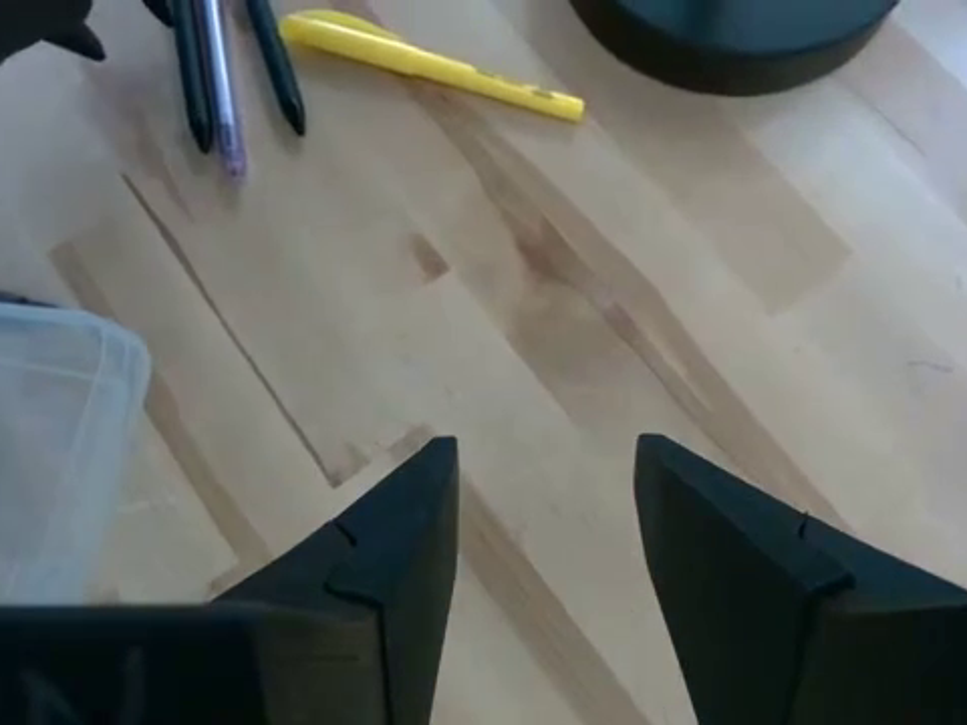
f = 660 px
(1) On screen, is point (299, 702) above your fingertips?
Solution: No.
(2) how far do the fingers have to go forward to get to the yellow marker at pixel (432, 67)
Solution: The yellow marker at pixel (432, 67) is 21.1 centimetres ahead.
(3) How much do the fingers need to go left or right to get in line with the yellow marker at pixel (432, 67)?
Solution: Best guess: 3.9 centimetres to the left.
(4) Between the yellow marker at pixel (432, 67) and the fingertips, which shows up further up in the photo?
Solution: In the photo, the yellow marker at pixel (432, 67) appears further up.
